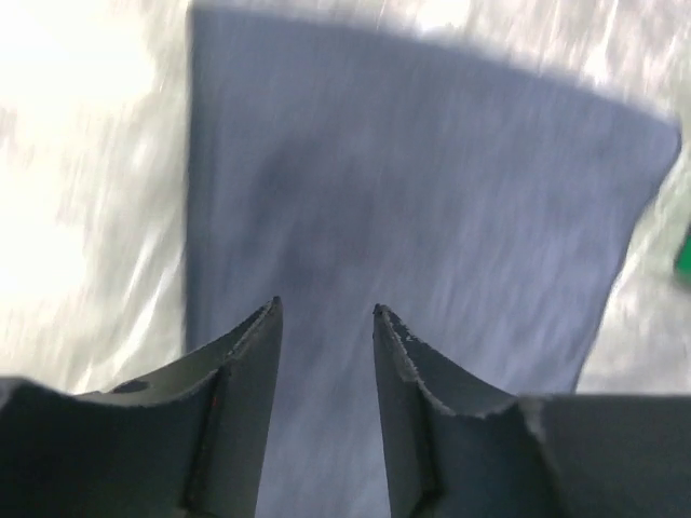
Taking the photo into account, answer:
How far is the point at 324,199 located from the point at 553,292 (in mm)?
186

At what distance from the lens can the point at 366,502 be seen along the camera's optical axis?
28.3cm

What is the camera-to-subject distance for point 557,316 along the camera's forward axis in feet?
0.996

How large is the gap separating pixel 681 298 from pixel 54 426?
0.468 metres

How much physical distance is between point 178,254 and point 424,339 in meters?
0.151

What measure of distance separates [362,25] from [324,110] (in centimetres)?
4.2

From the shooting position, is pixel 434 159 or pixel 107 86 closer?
pixel 107 86

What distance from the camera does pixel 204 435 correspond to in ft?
0.226

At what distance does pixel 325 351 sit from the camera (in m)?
0.232

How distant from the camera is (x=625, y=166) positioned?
0.289 metres

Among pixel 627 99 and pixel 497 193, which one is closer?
pixel 497 193

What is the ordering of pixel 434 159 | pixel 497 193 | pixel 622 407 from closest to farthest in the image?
pixel 622 407 < pixel 434 159 < pixel 497 193

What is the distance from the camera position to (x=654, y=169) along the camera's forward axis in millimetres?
305

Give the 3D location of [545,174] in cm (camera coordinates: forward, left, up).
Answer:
(26.1, -12.5, 5.4)

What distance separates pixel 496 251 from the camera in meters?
0.261

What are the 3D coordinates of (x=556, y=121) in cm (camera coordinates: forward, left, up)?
(25.3, -12.8, 8.5)

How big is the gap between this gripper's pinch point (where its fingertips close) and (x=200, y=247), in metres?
0.076

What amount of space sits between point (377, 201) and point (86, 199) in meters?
0.131

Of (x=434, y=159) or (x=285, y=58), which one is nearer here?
(x=285, y=58)

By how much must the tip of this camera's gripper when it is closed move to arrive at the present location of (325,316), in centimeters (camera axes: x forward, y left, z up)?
(7.7, 0.4, -1.2)

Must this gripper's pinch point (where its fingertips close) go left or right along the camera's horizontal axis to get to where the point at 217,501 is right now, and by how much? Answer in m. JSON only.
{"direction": "left", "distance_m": 0.018}

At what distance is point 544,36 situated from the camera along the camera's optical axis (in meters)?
0.232

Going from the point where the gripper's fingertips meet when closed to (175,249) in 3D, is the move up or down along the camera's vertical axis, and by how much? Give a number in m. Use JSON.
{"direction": "up", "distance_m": 0.023}

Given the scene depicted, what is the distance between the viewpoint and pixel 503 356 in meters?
0.291

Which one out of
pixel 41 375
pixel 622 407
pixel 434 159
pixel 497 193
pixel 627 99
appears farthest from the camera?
pixel 627 99

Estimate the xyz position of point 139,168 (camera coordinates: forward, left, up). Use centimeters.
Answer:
(17.3, 8.4, 3.8)

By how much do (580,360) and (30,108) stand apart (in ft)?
1.247
